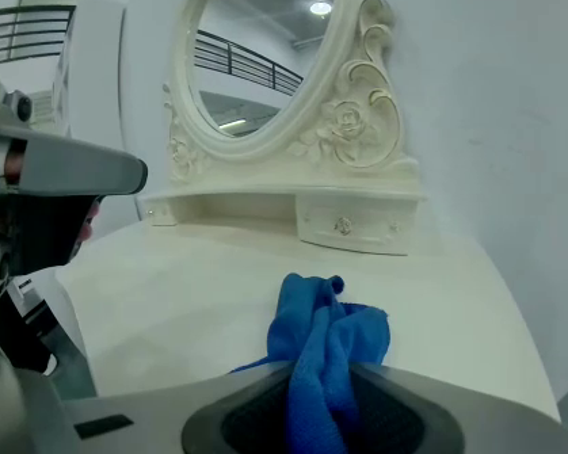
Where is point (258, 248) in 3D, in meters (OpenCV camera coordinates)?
(-0.042, 0.034, 0.334)

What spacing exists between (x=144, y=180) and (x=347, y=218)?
220mm

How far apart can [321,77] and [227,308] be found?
388mm

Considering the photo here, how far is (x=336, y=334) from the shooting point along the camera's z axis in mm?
100

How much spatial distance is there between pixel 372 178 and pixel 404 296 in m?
0.226

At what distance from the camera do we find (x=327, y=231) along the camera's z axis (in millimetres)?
287

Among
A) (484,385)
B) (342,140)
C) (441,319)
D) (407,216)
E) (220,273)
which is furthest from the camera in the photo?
(342,140)

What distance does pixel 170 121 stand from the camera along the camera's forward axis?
0.602m

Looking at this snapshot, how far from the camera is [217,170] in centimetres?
55.4

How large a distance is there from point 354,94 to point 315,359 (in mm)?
383

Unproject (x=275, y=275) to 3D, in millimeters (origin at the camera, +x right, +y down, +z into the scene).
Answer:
(-11, 59, 247)

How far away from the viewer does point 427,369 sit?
9.8cm

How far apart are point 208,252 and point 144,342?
19.3 centimetres

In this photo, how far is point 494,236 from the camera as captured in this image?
0.821ft

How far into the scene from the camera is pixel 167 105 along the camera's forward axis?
58.6 cm

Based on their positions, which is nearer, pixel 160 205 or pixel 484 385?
pixel 484 385

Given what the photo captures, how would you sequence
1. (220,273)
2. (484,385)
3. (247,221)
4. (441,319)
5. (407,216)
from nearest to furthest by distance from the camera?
(484,385) < (441,319) < (407,216) < (220,273) < (247,221)

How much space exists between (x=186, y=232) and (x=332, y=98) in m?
0.413

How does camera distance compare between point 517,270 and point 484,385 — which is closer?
point 484,385

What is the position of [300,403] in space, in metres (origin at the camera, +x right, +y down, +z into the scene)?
(0.004, 0.075, 0.070)

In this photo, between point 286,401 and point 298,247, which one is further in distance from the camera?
point 298,247

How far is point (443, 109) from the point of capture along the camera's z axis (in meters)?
0.258

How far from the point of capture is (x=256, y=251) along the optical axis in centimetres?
32.5
